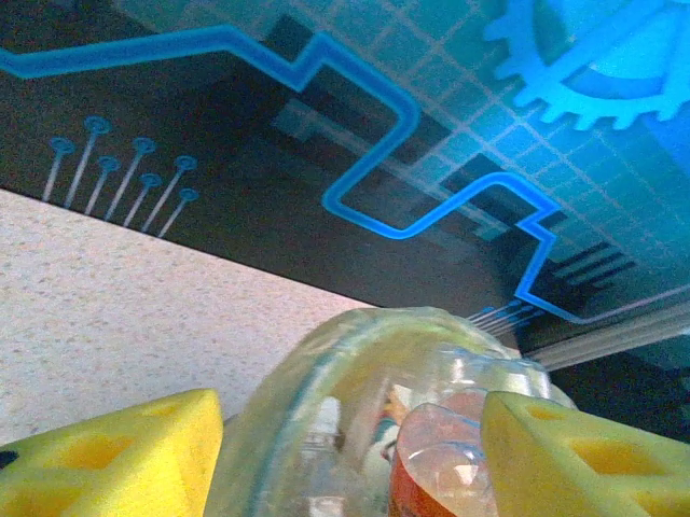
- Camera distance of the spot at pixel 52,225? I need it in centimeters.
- 40.0 centimeters
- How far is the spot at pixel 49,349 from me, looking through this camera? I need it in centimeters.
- 35.3 centimeters
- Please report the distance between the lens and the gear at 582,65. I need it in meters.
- 0.322 meters
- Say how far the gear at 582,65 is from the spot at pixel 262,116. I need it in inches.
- 10.0 inches
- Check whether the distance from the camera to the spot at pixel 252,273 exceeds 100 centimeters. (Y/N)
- N
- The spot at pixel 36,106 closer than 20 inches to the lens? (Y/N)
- Y
